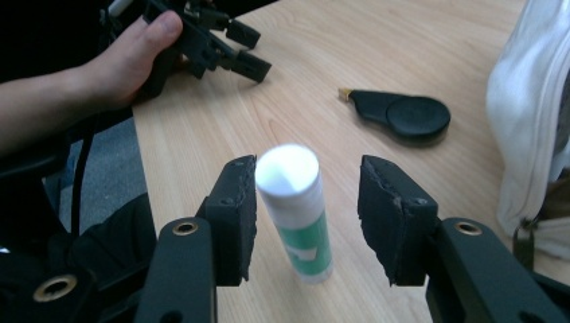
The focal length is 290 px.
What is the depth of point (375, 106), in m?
0.25
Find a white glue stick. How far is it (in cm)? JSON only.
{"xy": [296, 207], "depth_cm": 11.2}
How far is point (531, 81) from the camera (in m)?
0.12
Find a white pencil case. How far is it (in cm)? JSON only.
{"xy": [531, 121], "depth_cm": 12.1}
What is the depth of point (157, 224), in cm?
22.9
